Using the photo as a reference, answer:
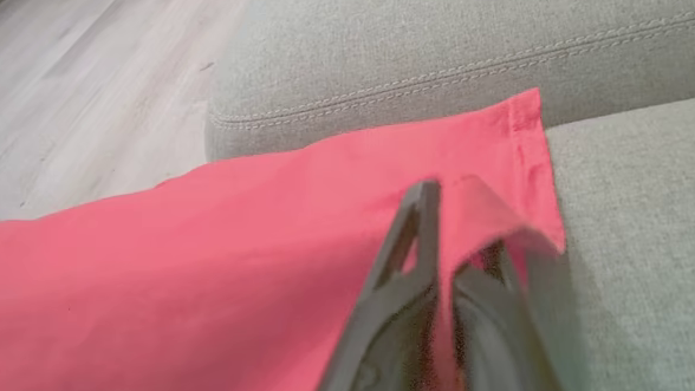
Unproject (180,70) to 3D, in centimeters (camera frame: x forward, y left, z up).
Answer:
(140.1, 38.3, 29.3)

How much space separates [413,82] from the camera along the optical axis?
0.39 m

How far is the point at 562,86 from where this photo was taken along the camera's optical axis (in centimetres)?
35.6

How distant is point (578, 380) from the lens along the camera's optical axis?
15.9 cm

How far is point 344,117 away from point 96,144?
3.333ft

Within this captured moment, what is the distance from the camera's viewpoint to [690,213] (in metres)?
0.19

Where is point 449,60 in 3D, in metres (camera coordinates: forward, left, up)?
(0.380, -0.068, 0.091)

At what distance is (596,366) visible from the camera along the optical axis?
6.30 inches

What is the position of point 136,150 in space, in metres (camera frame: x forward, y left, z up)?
(1.201, 0.406, 0.091)

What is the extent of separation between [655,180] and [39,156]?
1376 millimetres

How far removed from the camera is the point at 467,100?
0.38m

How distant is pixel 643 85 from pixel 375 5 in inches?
8.02

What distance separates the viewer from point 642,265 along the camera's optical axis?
17.8 cm

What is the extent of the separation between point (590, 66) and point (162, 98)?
113.1 centimetres

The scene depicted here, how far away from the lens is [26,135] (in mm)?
1453

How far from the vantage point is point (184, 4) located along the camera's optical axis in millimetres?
1716
